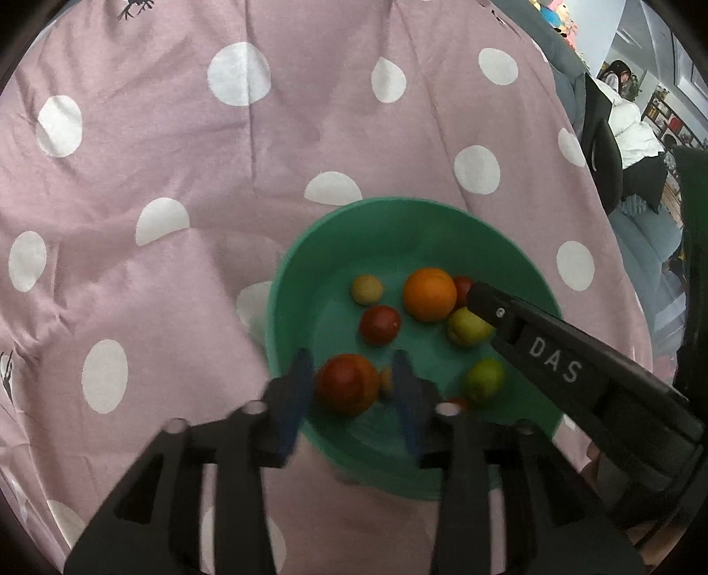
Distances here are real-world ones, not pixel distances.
Question: Distance, the point at (362,505) to the point at (477,113)?
Answer: The real-world distance between the point at (362,505) and the point at (477,113) is approximately 43.2 centimeters.

Question: Can you tell how far the point at (473,135) is from the camera?
Answer: The estimated depth of the point at (473,135) from the camera is 29.7 centimeters.

Question: How far into the scene is the point at (426,155), counting from the camera?
Answer: The point at (426,155) lies at roughly 31.7 centimeters from the camera.

Question: If I'm looking through this camera, how far away is the point at (217,253)?
Answer: From the viewpoint of this photo, the point at (217,253) is 20.1 centimeters away.

Question: How far does the camera sit from the point at (147,432)?
Answer: Relative to the camera, the point at (147,432) sits at a depth of 14.3 centimeters.

Question: The point at (477,113) or the point at (362,505), which one's closer?
Answer: Of the point at (362,505) and the point at (477,113), the camera is closer to the point at (362,505).

